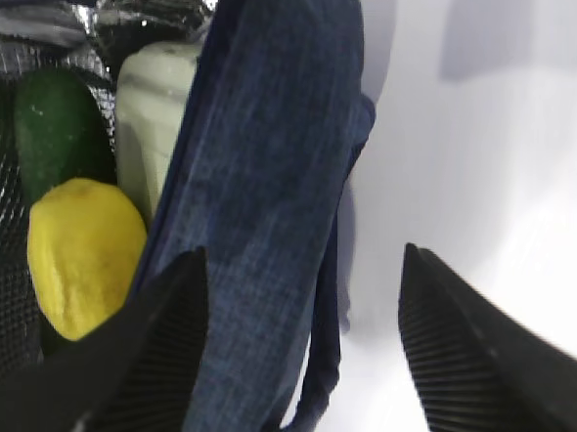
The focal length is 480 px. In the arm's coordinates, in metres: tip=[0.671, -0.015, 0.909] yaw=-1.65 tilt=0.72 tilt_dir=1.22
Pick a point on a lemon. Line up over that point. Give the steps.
Lemon: at (83, 256)
Where the gripper would land: (457, 193)
Error right in the image ≈ -0.104 m
Error up in the image ≈ -0.020 m
Image right, in the arm's axes = (cos(yaw), sin(yaw)) = (cos(-1.65), sin(-1.65)) = (-0.079, -0.997)
Image up, in the arm's axes = (-sin(yaw), cos(yaw)) = (0.997, -0.079)
Move = error right × image right + error up × image up = -0.104 × (-0.079, -0.997) + (-0.020) × (0.997, -0.079) = (-0.012, 0.105) m
Goal = tip + move = (0.671, -0.015) + (-0.012, 0.105) = (0.659, 0.090) m
Distance to move = √((-0.012)² + 0.105²) = 0.106 m
Lined up before moving (within 0.02 m)? 0.106 ≥ 0.02, so no
